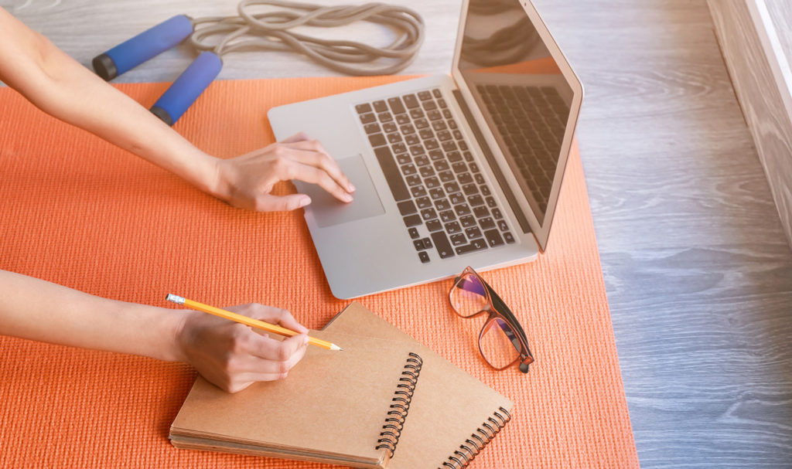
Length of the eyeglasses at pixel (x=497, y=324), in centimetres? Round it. approx. 13 centimetres
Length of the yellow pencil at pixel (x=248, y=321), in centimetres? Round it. approx. 18 centimetres
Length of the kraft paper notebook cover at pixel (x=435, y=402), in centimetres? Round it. approx. 20 centimetres
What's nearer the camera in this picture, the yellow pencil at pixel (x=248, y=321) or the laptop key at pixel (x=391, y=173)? the yellow pencil
